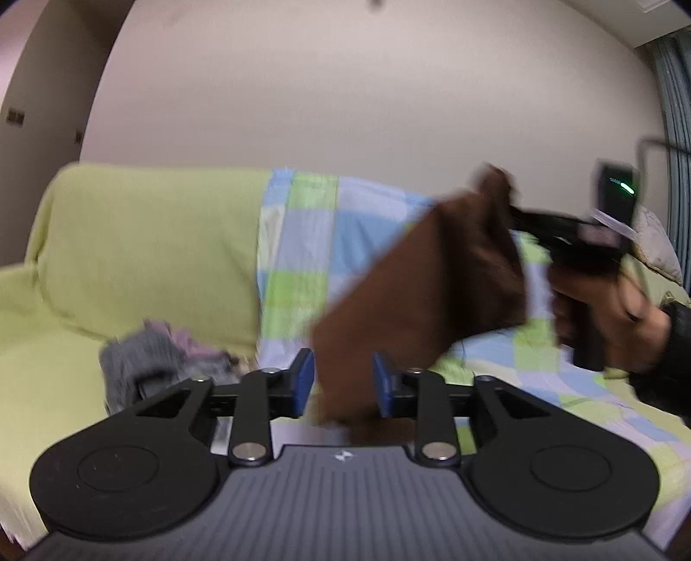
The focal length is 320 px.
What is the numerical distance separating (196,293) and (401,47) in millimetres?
1035

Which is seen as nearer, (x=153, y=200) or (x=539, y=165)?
(x=153, y=200)

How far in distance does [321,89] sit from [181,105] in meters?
0.502

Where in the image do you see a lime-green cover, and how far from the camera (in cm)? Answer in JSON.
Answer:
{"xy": [142, 242], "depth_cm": 66.4}

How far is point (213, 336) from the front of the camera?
687 mm

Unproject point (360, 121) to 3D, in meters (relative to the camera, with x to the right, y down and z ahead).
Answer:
(0.046, -0.510, 0.941)

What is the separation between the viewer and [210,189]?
2.280 ft

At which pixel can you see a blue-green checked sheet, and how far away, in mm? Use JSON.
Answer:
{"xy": [310, 242], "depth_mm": 691}

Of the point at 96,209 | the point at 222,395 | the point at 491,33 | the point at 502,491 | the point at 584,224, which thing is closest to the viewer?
the point at 502,491

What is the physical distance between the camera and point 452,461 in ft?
0.181

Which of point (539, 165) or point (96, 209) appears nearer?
point (96, 209)

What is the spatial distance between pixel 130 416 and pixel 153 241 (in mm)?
738

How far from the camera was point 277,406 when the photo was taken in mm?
96

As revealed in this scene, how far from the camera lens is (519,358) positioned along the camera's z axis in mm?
725

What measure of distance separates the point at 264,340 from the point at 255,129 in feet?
2.245

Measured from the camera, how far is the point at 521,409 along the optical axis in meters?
0.075

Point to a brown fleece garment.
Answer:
(415, 294)

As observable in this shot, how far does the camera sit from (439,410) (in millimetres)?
77

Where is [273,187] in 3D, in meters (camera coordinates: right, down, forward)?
(-0.165, -0.213, 0.701)

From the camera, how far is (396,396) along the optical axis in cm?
9.5
